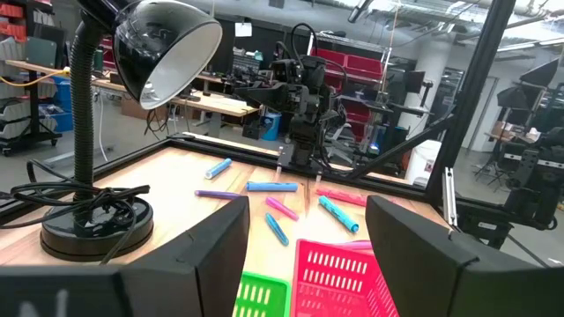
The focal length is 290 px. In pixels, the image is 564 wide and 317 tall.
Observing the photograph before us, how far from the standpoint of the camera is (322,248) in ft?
1.167

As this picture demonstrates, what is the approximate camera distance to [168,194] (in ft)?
1.726

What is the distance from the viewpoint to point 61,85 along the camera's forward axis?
2919mm

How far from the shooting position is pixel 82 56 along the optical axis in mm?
327

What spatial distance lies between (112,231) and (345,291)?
0.302 meters

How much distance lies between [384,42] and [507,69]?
7.078 ft

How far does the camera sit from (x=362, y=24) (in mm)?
4838

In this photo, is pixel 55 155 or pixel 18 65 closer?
pixel 18 65

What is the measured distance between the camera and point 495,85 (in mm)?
4908

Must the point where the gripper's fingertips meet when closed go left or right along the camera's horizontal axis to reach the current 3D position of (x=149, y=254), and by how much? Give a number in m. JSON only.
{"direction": "left", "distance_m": 0.040}

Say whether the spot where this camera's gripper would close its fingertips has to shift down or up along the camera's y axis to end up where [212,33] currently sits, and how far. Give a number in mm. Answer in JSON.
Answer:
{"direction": "up", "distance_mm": 167}

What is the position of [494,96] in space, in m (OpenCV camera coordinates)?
(3.690, -1.132, 4.946)

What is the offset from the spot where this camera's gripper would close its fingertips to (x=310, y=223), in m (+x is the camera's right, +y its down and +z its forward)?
(0.039, 0.097, 0.421)

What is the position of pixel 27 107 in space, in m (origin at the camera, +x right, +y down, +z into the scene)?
(-2.191, -0.453, 2.408)

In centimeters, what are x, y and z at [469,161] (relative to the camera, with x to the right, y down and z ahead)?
(328.5, 1.2, 502.4)

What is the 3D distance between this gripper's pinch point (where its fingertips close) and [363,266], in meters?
0.286

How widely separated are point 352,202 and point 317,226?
171 millimetres

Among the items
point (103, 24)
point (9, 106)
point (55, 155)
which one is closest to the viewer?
point (103, 24)

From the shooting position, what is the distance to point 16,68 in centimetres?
224.6

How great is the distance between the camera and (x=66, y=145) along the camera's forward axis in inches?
109.08

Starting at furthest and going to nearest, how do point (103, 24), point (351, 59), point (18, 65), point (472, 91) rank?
1. point (351, 59)
2. point (18, 65)
3. point (472, 91)
4. point (103, 24)

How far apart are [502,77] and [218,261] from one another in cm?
628.7

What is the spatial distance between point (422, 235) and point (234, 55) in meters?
5.067

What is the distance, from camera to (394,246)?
86 mm

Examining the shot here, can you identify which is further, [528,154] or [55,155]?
[55,155]

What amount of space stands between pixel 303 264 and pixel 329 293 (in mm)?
48

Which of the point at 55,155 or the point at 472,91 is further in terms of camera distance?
the point at 55,155
